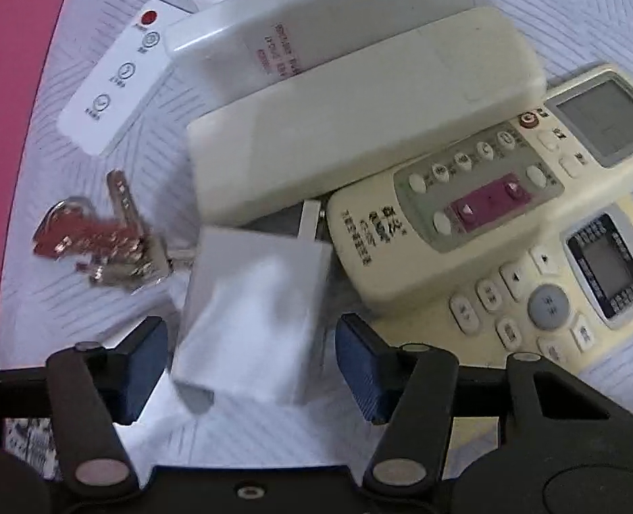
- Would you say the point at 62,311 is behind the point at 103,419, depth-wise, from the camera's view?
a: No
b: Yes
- b
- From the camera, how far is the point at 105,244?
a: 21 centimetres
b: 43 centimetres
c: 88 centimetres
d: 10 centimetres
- a
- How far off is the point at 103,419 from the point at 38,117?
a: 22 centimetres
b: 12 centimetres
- a
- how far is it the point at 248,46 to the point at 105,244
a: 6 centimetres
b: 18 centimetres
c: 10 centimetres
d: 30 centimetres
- c
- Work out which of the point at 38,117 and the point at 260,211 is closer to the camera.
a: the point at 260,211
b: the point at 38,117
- a
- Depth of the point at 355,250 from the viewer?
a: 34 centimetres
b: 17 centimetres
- b
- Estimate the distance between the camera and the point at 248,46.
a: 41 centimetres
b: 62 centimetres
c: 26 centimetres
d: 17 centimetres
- d
